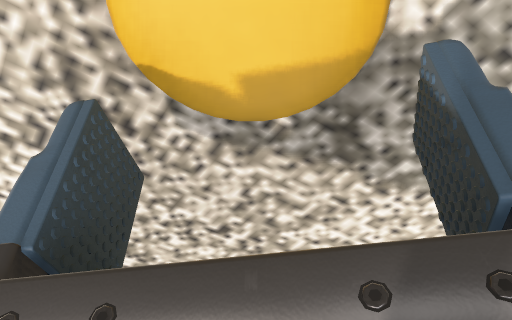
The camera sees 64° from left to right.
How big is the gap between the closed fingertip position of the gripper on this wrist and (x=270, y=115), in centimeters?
2.7

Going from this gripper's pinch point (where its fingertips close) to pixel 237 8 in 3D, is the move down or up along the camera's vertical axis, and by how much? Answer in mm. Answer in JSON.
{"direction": "up", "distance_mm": 32}

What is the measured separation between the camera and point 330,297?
0.202 feet

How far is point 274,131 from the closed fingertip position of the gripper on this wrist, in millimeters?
48

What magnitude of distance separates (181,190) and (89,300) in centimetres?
14.1

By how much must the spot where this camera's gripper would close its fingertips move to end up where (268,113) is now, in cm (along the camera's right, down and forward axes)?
(0.3, -0.5, 2.5)

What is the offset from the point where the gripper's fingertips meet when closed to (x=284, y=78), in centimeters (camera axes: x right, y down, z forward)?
(0.8, -1.5, 1.0)

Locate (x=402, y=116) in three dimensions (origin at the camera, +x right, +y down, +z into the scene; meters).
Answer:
(0.061, -0.018, 0.171)

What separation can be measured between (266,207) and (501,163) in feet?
0.485

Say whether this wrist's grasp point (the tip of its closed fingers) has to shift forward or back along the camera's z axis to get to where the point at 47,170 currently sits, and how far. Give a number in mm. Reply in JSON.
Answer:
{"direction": "back", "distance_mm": 26}

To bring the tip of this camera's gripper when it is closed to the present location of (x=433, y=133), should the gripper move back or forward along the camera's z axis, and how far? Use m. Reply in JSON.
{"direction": "back", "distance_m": 0.022}

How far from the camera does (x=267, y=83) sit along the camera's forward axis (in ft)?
0.466

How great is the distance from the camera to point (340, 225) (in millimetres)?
230

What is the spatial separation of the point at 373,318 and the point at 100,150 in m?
0.094

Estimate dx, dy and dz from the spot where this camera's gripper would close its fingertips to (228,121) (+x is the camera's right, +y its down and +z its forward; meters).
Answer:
(-0.014, -0.004, 0.044)

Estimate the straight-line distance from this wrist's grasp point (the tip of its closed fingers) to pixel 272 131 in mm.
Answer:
48

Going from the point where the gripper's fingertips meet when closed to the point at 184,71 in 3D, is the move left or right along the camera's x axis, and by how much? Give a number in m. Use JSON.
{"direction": "left", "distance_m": 0.026}

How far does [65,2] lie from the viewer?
137mm

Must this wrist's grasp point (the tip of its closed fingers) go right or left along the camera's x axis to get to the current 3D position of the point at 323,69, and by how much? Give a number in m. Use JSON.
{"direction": "right", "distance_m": 0.021}

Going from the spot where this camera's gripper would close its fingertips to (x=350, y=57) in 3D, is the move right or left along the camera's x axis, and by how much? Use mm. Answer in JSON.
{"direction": "right", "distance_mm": 29}
